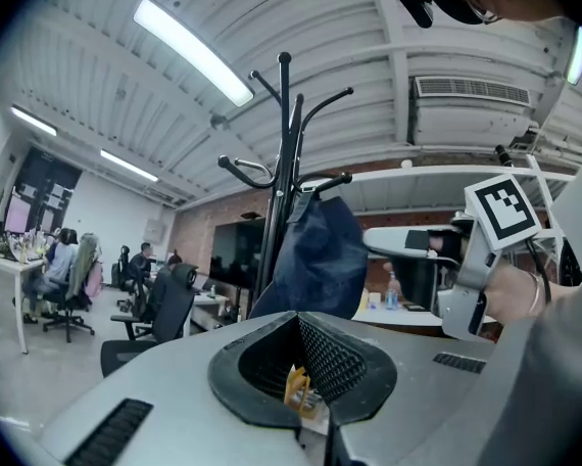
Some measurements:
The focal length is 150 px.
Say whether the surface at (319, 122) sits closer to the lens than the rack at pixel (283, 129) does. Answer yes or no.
No.

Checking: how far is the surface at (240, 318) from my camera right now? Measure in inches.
54 in.

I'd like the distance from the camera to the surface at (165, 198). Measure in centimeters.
340 cm.

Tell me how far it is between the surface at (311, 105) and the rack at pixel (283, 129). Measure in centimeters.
162 cm.

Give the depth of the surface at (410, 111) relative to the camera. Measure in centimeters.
107 cm.

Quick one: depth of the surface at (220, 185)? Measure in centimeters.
309 cm.

